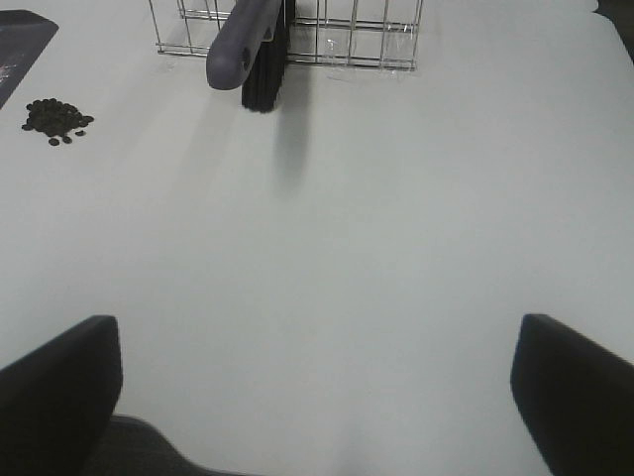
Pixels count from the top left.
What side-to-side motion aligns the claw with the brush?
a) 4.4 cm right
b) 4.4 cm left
b) 4.4 cm left
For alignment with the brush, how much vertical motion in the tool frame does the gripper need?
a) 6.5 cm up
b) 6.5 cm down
a) 6.5 cm up
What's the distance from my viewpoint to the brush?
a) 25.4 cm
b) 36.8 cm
b) 36.8 cm
